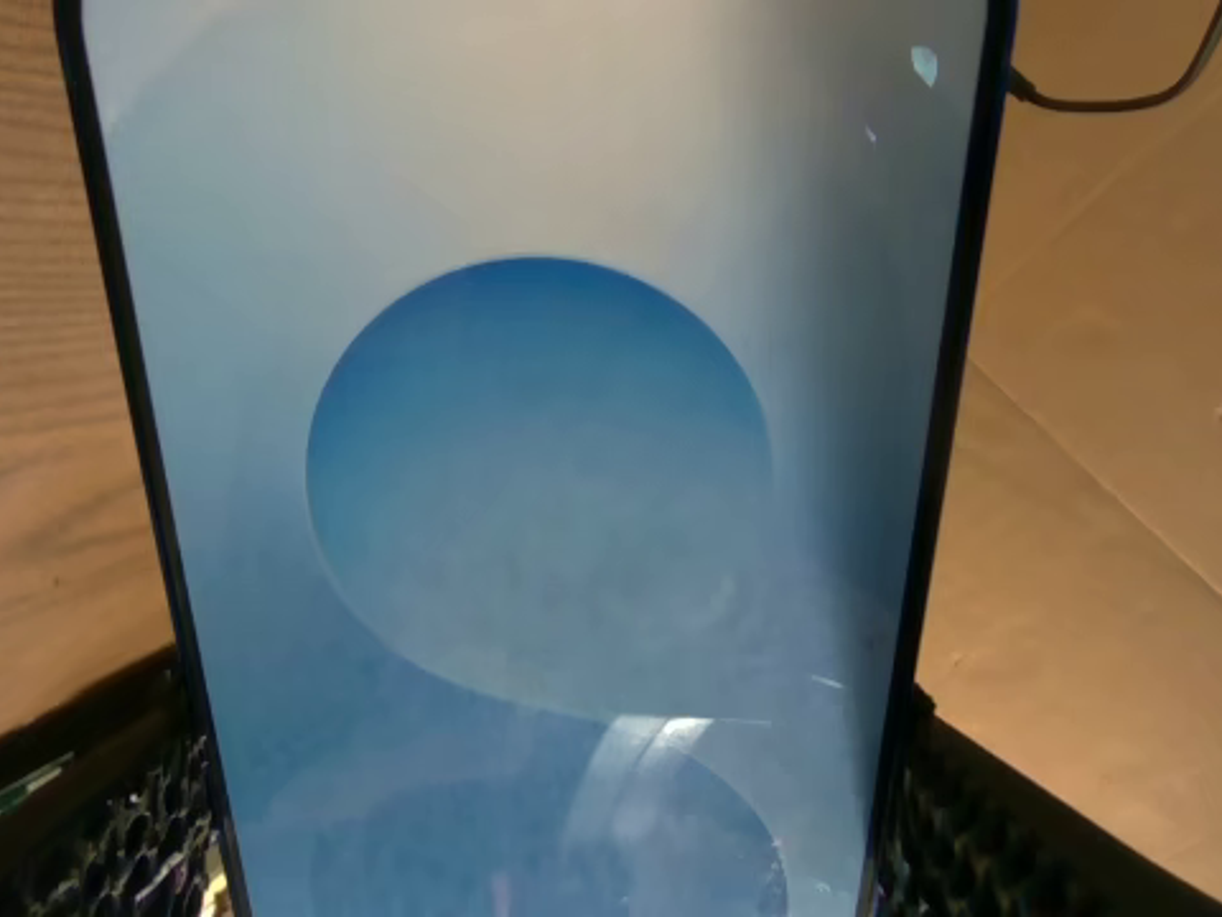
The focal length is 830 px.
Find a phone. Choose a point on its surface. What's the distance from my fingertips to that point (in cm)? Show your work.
Where the fingertips would meet: at (545, 752), depth ≈ 9.5 cm
Phone: at (538, 250), depth ≈ 7.4 cm
Ahead = object depth - fingertip depth = 7.4 - 9.5 = -2.1 cm
Right of the fingertips ≈ 0.0 cm
Down from the fingertips ≈ -5.2 cm
Straight-line distance = √(ahead² + right² + down²) = √((-2.1)² + 0.0² + (-5.2)²) = 5.6 cm
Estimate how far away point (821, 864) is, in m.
0.093
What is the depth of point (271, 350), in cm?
7.6
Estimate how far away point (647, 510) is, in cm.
8.1
